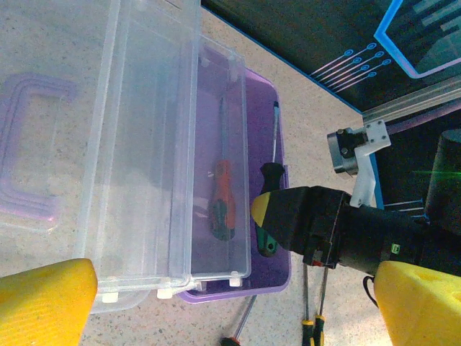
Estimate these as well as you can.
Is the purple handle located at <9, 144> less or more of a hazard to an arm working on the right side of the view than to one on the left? less
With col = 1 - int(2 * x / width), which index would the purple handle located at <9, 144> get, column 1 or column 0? column 1
